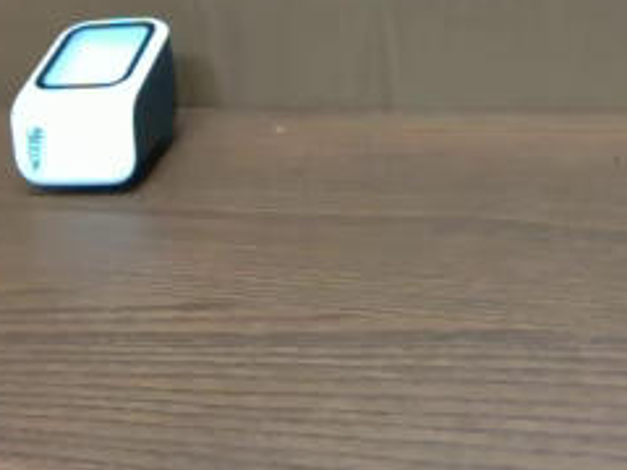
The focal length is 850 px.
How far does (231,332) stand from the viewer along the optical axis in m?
0.43

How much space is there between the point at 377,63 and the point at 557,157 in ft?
0.53

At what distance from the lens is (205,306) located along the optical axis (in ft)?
1.49

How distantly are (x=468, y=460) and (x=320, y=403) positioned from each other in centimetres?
7.1

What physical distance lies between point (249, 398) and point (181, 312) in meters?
0.08

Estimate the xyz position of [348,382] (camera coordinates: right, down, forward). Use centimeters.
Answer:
(1.6, 6.5, 39.0)

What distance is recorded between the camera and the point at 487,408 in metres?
0.37

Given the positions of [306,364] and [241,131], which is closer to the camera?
[306,364]

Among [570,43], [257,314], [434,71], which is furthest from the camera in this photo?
[434,71]

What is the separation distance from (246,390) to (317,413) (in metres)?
0.04

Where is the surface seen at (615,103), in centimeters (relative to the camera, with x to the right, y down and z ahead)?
(21.4, -9.4, 58.9)

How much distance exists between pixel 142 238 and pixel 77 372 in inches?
4.78

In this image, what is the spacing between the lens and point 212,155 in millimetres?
615

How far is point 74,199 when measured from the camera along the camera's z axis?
0.58 metres

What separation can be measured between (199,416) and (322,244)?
143 mm

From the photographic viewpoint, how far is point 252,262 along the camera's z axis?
48.6 centimetres

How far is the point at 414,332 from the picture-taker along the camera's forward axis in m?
0.41

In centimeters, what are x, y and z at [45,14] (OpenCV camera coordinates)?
(-22.7, -18.8, 70.9)

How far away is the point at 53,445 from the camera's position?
14.96 inches

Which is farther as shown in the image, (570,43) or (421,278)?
(570,43)

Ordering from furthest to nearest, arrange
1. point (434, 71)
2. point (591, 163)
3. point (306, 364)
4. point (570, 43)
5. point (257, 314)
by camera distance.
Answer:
1. point (434, 71)
2. point (570, 43)
3. point (591, 163)
4. point (257, 314)
5. point (306, 364)

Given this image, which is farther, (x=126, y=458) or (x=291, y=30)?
(x=291, y=30)

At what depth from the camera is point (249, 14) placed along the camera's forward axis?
0.65 metres
